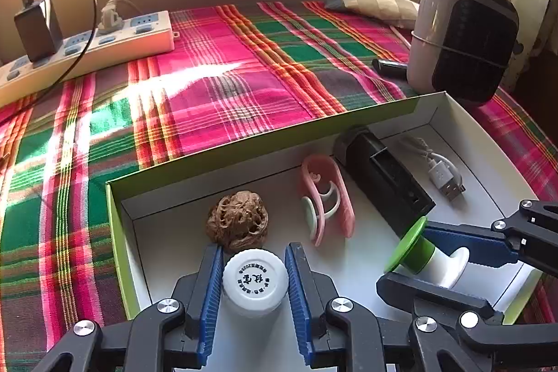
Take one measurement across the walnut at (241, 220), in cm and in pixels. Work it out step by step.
Real size ≈ 2.8 cm
Edge pixels: (205, 228), (267, 216)
Size in pixels = sqrt((267 - 205)^2 + (228 - 216)^2) = 63 px
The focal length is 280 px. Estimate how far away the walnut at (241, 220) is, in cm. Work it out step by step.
Depth = focal length * real size / size in pixels = 280 * 2.8 / 63 = 12.4 cm
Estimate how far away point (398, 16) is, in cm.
33.5
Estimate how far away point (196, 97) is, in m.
0.212
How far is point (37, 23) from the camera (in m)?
0.196
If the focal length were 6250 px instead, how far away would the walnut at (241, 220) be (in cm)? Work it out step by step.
Depth = focal length * real size / size in pixels = 6250 * 2.8 / 63 = 277.8 cm
